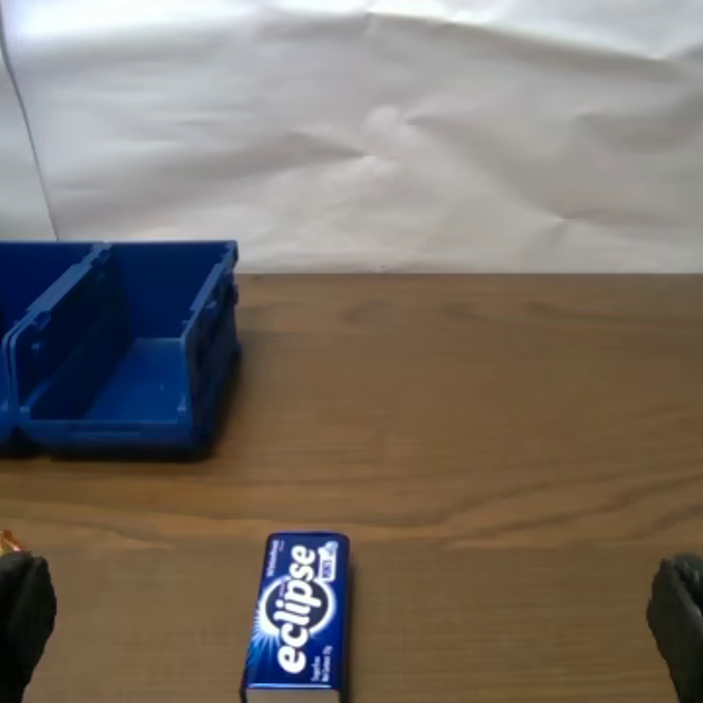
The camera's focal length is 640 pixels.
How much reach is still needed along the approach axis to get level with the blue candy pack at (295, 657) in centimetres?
8.6 cm
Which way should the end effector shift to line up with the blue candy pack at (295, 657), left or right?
Left
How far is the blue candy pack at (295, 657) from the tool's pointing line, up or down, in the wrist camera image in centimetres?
14.2 cm down
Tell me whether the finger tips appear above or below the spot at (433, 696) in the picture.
Above
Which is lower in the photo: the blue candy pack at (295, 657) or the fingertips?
The blue candy pack at (295, 657)
